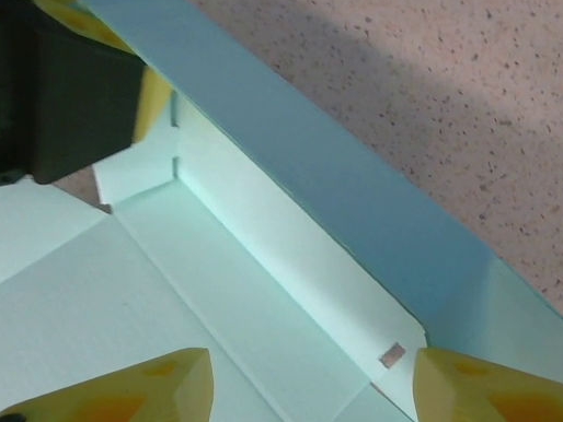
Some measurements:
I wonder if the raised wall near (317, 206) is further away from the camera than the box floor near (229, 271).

No.

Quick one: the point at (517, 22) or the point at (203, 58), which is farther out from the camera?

The point at (517, 22) is the farther one.

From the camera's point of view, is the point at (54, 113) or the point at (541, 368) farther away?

It's the point at (54, 113).

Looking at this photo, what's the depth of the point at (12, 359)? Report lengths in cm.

18.0 cm, roughly.

